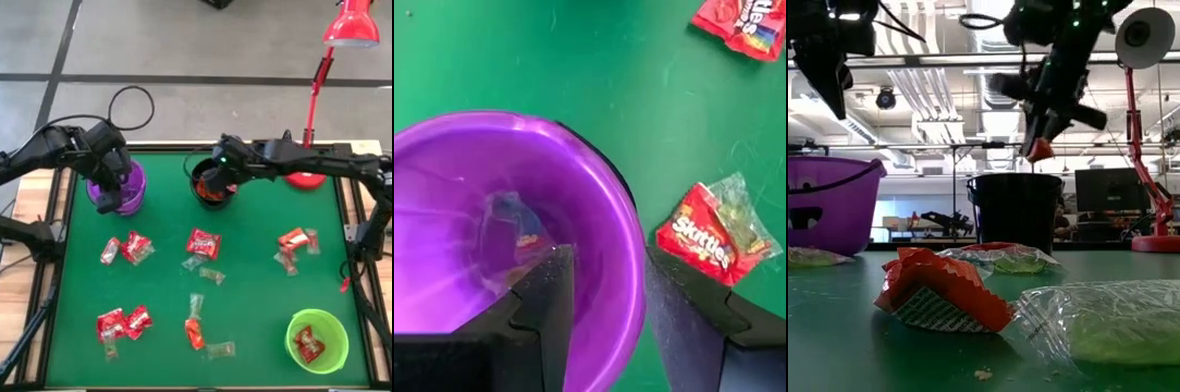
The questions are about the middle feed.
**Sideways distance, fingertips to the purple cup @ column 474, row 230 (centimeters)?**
9.9 left

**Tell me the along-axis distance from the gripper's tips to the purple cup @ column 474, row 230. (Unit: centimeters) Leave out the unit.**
17.5

